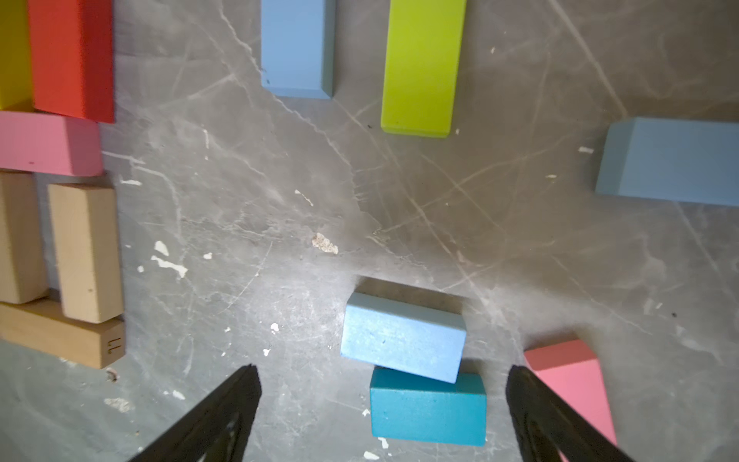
how long is the thing, the light blue brick at (398,335)
Use inches.
The estimate for the length of the light blue brick at (398,335) is 2.3 in.
Estimate, in the real 3D scene, the distance from the green block at (427,23) to the light blue brick at (398,335). Use inches.
The direct distance between the green block at (427,23) and the light blue brick at (398,335) works out to 5.2 in.
Work out how far the light blue brick at (398,335) is from the camera's viewpoint. Use inches.
Seen from the camera, the light blue brick at (398,335) lies at a depth of 5.1 in.
which is nearer, the light blue block at (668,159) or the teal block at (422,409)
Of the two, the light blue block at (668,159) and the teal block at (422,409), the one nearest the camera is the light blue block.
What is the depth value of the green block at (427,23)? Use inches.
From the look of it, the green block at (427,23) is 4.2 in from the camera.
